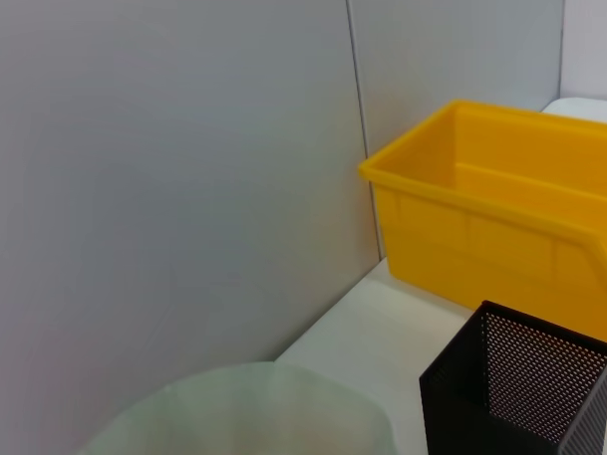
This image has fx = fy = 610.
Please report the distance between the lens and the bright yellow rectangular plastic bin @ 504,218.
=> approximately 41.4 cm
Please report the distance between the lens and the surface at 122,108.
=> approximately 33.4 cm
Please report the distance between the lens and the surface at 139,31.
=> approximately 32.9 cm
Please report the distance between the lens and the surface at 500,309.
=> approximately 34.5 cm
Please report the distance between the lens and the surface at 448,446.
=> approximately 32.6 cm
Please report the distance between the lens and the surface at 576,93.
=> approximately 79.6 cm
